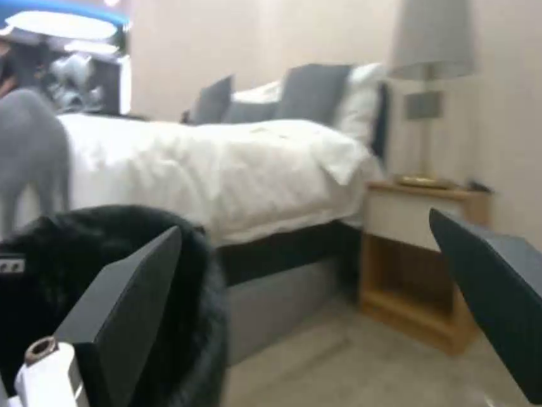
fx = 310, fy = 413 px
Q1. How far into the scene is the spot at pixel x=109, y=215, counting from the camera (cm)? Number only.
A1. 37.9

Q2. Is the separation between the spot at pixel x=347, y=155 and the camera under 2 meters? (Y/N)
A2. Y

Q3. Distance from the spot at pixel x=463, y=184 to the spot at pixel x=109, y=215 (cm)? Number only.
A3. 142.1

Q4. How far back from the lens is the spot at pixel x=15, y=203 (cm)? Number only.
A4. 58.0

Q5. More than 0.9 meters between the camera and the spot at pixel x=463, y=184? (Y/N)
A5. Y

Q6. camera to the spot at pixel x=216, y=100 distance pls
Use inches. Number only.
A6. 82.5

